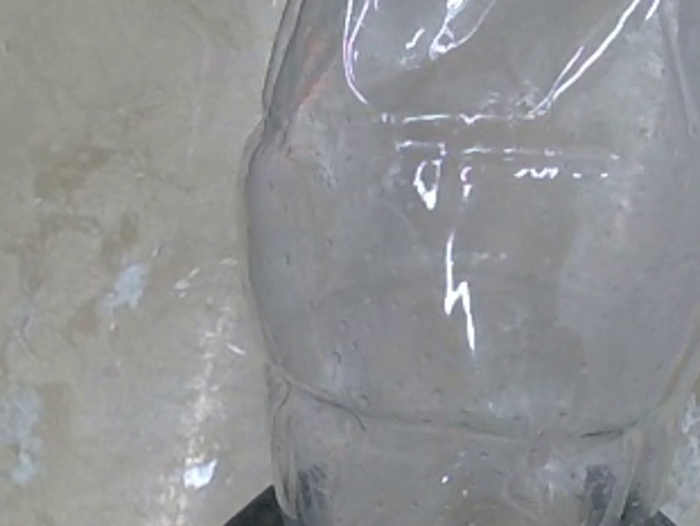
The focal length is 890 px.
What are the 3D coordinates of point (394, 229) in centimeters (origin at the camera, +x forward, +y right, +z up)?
(10.4, 0.5, 0.4)

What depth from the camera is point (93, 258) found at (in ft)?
0.91

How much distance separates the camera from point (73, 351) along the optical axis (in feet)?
0.90

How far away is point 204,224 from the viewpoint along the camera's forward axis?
277 mm

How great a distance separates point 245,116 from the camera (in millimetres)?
281

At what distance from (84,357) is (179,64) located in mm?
92

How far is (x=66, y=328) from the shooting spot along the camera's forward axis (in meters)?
0.28

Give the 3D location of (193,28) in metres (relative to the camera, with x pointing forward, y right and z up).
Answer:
(0.287, -0.046, 0.070)

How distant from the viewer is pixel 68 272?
27.8 cm

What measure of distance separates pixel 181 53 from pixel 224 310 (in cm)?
7.9

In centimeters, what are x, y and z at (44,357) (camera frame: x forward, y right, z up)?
(27.4, -9.0, -2.9)

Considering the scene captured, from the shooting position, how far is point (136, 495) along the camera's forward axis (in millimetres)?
265

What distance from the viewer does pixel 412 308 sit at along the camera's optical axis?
4.01 inches

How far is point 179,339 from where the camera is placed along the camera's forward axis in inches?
10.69
